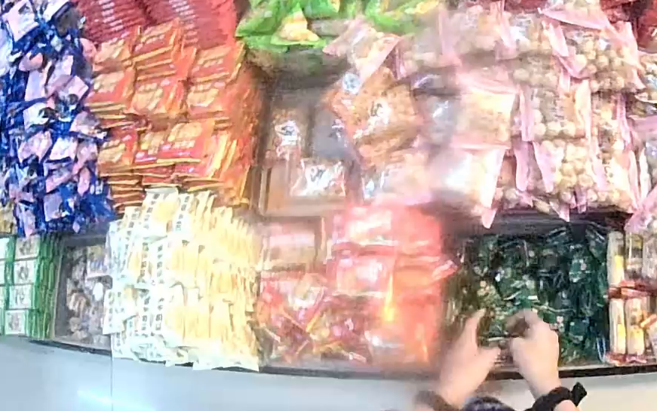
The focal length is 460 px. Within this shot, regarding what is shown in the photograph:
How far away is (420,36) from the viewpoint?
25.31 inches

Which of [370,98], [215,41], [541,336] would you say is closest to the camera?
[541,336]

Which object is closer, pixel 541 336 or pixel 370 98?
pixel 541 336

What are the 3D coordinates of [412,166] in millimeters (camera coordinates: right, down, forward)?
(121, -58, 667)

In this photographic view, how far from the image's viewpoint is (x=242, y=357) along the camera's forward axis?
2.427 ft

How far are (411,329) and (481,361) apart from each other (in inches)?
4.43

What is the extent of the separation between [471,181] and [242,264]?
41.1cm

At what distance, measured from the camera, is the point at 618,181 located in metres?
0.562

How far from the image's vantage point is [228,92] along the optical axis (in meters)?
0.715

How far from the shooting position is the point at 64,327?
994 mm

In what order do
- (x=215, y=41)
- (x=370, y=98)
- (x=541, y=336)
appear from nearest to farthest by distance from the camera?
(x=541, y=336) < (x=370, y=98) < (x=215, y=41)

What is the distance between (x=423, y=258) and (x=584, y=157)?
0.271 metres

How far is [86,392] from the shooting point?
182.6 cm

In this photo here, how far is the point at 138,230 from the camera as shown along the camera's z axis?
0.746 m

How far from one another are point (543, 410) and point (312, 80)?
64.3cm

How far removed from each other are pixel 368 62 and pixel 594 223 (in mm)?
435

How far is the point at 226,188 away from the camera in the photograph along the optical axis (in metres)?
0.748

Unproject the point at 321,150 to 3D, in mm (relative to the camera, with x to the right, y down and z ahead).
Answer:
(-14, -95, 807)

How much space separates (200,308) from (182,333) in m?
0.048

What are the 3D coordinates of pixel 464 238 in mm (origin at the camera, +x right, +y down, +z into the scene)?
(220, 52, 729)

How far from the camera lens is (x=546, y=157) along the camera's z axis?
583mm

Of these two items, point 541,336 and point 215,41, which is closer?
point 541,336
